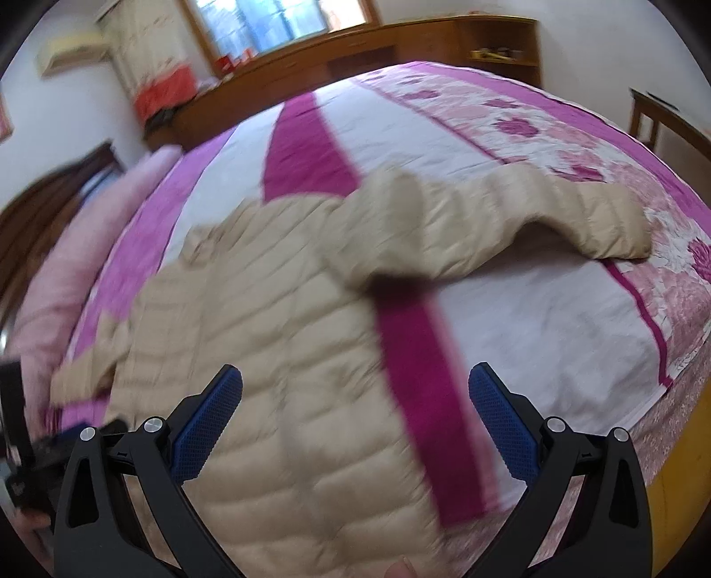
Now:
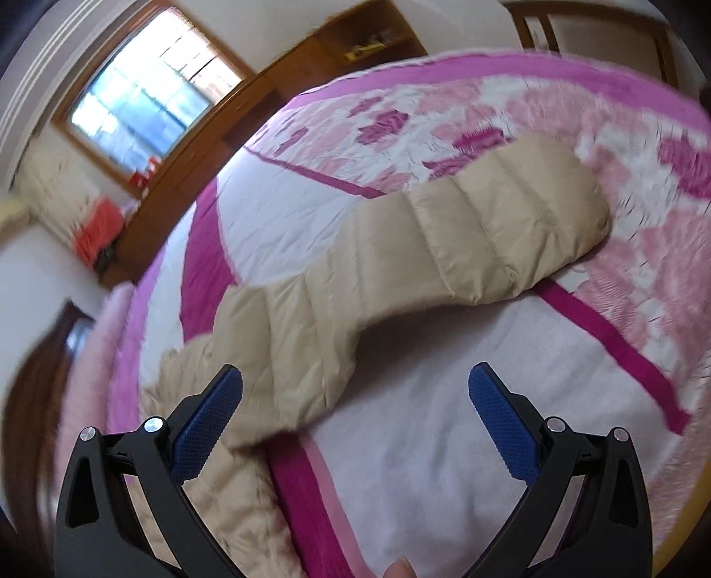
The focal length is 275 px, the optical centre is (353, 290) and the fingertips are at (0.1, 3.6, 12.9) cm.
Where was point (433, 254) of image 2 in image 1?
[563, 211]
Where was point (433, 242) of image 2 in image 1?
[564, 206]
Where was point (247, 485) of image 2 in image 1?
[353, 319]
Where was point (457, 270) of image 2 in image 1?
[575, 225]
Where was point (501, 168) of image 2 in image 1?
[602, 193]
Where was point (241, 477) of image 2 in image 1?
[346, 312]
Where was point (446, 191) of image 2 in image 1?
[570, 187]
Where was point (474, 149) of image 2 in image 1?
[583, 177]
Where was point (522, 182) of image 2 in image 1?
[612, 206]
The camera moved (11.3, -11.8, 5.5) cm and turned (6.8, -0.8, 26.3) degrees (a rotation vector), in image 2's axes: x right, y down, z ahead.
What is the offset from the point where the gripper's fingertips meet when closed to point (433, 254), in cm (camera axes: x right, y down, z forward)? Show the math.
In image 1: (563, 211)
Lens distortion: too large to triangulate
Depth ≈ 16.2 cm
Right of the camera ≈ 4.9 cm
Down from the camera ≈ -2.2 cm
Offset = (right, down, depth) - fingertips = (4.9, -2.2, 16.2) - (0.1, 3.6, 12.9) = (4.8, -5.8, 3.3) cm
Is that point where the fingertips would close? no
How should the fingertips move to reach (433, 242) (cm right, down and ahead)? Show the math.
In image 1: (564, 206)
Lens distortion: too large to triangulate
Depth ≈ 16.6 cm
Right of the camera ≈ 5.1 cm
Down from the camera ≈ -3.0 cm
Offset = (right, down, depth) - fingertips = (5.1, -3.0, 16.6) - (0.1, 3.6, 12.9) = (5.0, -6.6, 3.7) cm
Is that point where the fingertips would close? no
